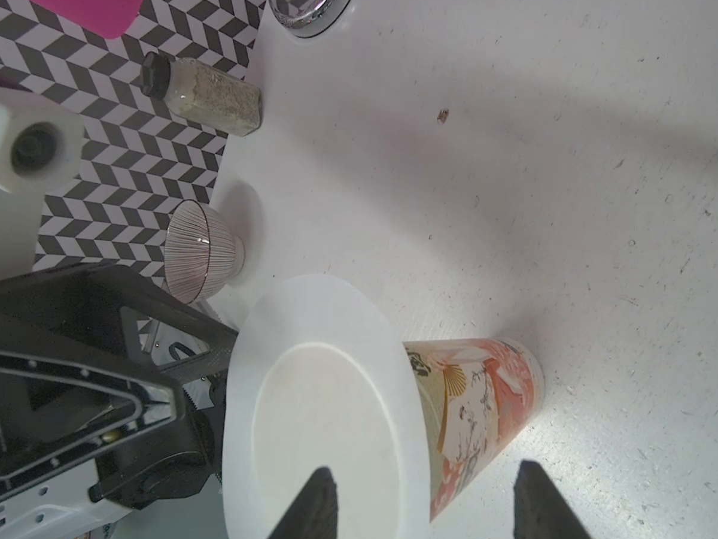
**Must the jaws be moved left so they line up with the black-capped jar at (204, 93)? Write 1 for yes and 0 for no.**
1

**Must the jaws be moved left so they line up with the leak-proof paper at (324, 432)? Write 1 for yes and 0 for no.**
1

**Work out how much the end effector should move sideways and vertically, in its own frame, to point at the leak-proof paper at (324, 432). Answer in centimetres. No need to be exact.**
left: 3 cm and down: 3 cm

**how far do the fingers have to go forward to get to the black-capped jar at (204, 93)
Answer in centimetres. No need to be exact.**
38 cm

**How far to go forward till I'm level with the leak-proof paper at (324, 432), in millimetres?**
38 mm

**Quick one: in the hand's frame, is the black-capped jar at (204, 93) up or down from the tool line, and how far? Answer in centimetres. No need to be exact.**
up: 5 cm

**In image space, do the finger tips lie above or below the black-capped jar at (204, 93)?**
below

